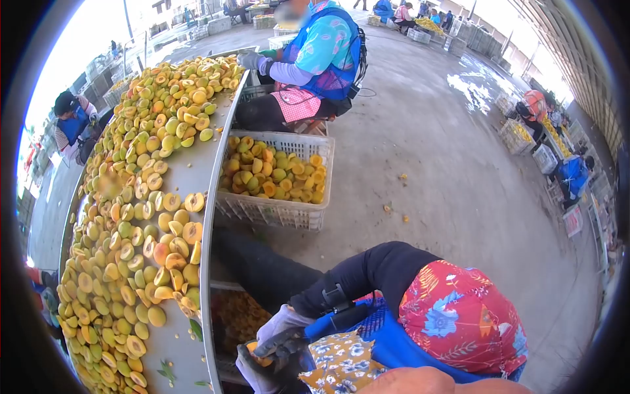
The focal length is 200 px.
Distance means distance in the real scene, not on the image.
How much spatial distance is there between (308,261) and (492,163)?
1.73 meters

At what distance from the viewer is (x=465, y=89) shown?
2155 mm

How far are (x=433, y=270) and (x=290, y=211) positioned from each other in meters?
0.63

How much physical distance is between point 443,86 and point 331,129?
1.93m

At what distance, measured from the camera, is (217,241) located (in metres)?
0.86

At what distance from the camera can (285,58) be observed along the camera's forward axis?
0.78m

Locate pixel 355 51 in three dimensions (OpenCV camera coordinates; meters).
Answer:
(0.138, -0.625, 0.701)

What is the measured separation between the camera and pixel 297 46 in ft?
2.29

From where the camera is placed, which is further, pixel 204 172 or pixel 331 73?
pixel 331 73

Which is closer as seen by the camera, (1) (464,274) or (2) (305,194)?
(1) (464,274)

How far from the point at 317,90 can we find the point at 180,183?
0.67 meters

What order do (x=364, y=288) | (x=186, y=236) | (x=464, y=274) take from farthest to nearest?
1. (x=186, y=236)
2. (x=364, y=288)
3. (x=464, y=274)

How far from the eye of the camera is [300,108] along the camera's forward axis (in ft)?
2.70

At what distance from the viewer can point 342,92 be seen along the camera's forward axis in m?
0.87

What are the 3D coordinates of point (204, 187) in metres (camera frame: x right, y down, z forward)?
(-0.379, -0.026, 0.558)

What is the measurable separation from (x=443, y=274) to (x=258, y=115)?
884 mm

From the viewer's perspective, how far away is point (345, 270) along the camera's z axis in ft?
1.10

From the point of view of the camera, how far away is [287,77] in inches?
27.89

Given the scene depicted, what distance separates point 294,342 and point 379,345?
0.20 m

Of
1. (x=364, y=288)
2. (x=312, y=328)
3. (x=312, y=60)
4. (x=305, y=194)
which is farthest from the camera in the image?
(x=305, y=194)

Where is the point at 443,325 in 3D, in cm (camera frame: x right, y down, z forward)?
(9.9, 10.8, 11.8)

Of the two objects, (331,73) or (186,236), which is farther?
(331,73)

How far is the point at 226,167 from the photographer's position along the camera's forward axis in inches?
31.51
